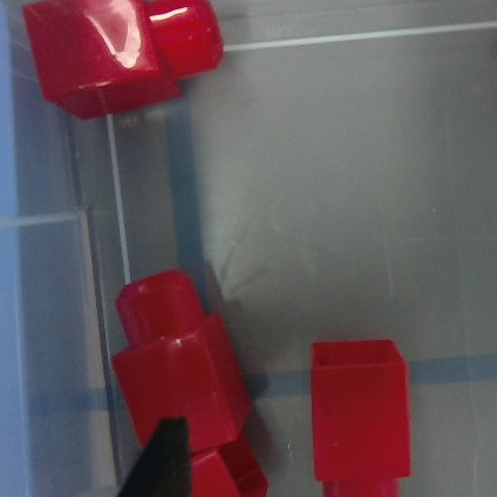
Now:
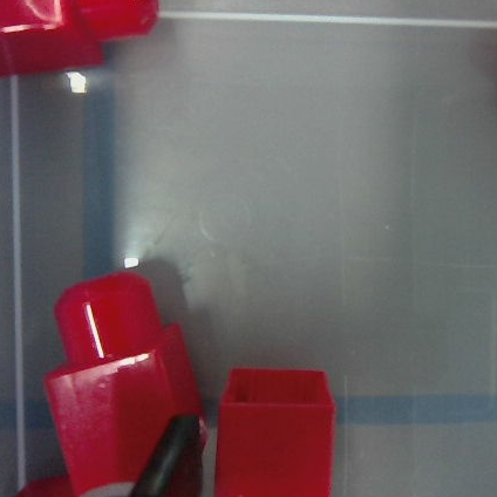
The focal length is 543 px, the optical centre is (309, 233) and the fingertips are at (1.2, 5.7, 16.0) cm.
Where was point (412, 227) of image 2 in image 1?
[455, 208]
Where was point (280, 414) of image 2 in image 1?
[360, 373]
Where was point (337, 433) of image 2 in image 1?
[409, 388]
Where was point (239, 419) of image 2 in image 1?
[326, 378]
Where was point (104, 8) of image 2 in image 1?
[182, 51]
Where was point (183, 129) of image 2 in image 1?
[251, 144]
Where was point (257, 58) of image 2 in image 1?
[307, 77]
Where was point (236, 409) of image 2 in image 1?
[323, 371]
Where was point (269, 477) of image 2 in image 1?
[356, 426]
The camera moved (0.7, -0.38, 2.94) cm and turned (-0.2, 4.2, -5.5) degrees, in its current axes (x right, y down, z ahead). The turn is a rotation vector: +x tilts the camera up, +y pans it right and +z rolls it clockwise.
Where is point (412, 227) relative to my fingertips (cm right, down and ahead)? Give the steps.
Match in image 1: (455, 208)
Lens distortion: small
Without the rotation = (455, 208) rotated by (0.2, -4.2, 5.5) degrees = (415, 219)
Disparity in y = 219 - 227 = -8 px, too small to triangulate
Depth by eye ~ 18.5 cm
Right of the camera = (x - centre x) * depth / focal length = (412 - 309) * 18.5 / 543 = 3.5 cm
Down from the camera = (y - centre y) * depth / focal length = (227 - 233) * 18.5 / 543 = -0.2 cm
From the fingertips = (right, down, depth) - fingertips = (3.5, -0.2, 18.5) - (1.2, 5.7, 16.0) = (2.3, -5.9, 2.5) cm
Between the fingers? no
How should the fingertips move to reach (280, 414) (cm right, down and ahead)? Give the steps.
Match in image 1: (360, 373)
Lens distortion: small
Without the rotation = (360, 373) rotated by (0.2, -4.2, 5.5) degrees = (307, 373)
Disparity in y = 373 - 414 = -41 px
Pixels from centre = 373 - 233 = 140 px
Depth = (focal length * move down - pixels from centre * move ahead) / disparity = (543 * (-0.38) - 140 * 2.94) / (-41) = (-206.34 - 411.6) / (-41) = -617.94 / (-41) = 15.1 cm
Right of the camera = (x - centre x) * depth / focal length = (280 - 309) * 15.1 / 543 = -0.8 cm
Down from the camera = (y - centre y) * depth / focal length = (414 - 233) * 15.1 / 543 = 5.0 cm
From the fingertips = (right, down, depth) - fingertips = (-0.8, 5.0, 15.1) - (1.2, 5.7, 16.0) = (-2.0, -0.7, -0.9) cm
Between the fingers? maybe
